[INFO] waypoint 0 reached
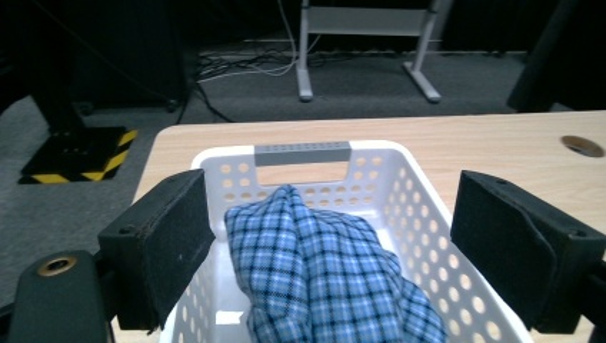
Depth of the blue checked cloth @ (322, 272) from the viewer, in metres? 0.150
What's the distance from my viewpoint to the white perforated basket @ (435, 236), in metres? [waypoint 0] 0.214
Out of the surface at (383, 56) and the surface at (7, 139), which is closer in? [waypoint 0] surface at (7, 139)
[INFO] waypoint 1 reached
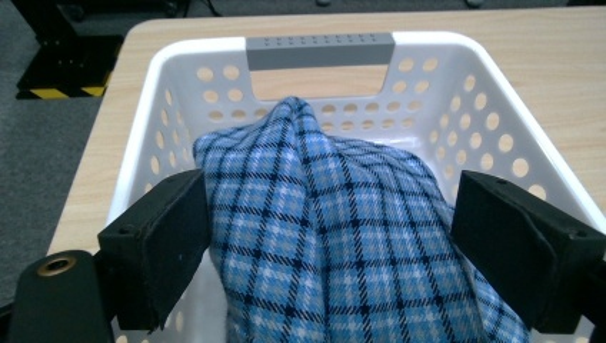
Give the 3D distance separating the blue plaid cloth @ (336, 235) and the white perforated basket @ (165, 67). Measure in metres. 0.124
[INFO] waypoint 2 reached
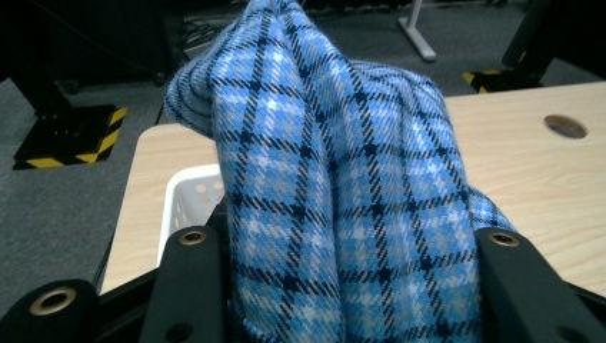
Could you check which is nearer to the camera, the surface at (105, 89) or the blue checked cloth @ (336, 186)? blue checked cloth @ (336, 186)
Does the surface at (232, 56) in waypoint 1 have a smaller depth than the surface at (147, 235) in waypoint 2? Yes
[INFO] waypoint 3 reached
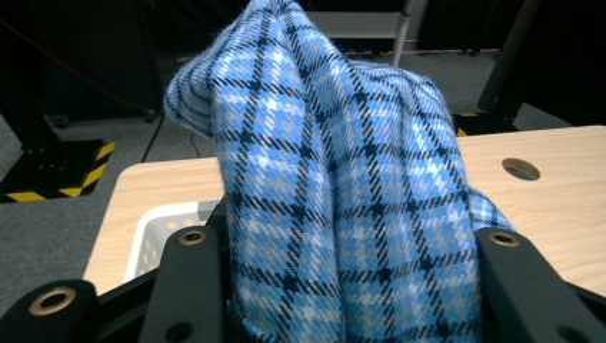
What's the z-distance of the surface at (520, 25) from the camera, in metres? 1.135
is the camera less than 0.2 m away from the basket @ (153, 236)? No
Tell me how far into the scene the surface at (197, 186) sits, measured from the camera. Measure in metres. 0.389
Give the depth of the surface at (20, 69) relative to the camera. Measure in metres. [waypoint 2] 1.040
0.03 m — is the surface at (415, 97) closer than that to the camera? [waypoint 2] No
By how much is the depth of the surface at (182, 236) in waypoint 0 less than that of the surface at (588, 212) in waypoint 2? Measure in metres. 0.242
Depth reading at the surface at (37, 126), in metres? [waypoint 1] 1.022
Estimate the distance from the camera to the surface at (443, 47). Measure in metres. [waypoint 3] 2.434
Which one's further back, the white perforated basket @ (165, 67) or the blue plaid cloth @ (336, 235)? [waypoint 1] white perforated basket
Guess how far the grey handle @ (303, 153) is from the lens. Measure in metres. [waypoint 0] 0.252
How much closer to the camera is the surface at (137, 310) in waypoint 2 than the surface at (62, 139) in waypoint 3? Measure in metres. 1.381
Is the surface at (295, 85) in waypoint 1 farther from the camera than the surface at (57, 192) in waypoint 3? No
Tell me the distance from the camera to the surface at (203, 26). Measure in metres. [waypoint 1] 0.298
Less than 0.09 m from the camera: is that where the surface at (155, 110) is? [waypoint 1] No
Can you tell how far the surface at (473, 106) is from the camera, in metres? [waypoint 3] 1.828
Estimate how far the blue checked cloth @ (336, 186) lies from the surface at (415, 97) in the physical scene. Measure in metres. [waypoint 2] 0.031
